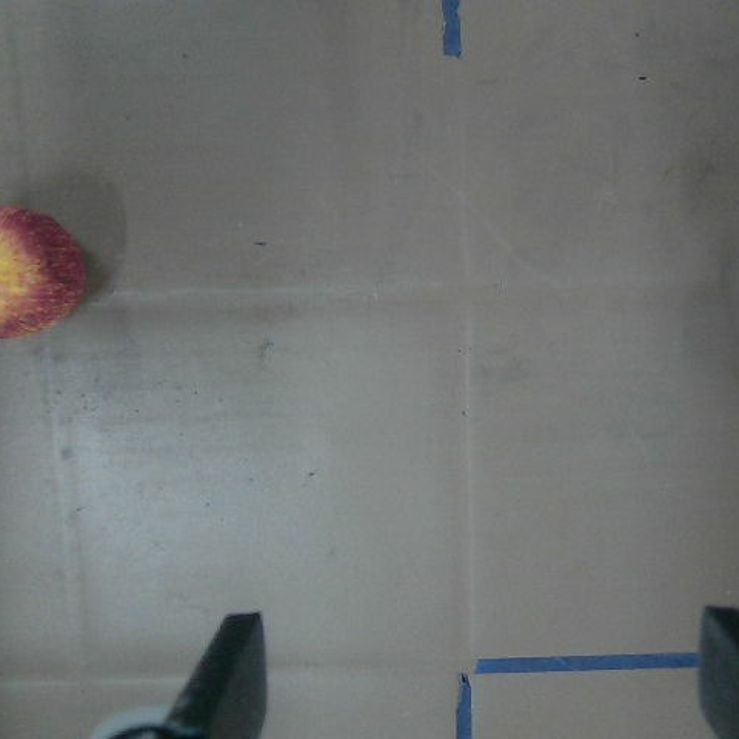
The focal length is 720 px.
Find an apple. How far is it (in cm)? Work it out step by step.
Pixel: (10, 270)
Endpoints: (10, 207), (10, 336)
Apparent size = 336 − 207 = 129 px
Real size ≈ 6.7 cm
Depth = focal length × real size / apparent size = 720 × 6.7 / 129 = 37.4 cm
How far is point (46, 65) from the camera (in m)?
0.404
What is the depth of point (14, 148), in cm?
41.1
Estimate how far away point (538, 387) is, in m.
0.429
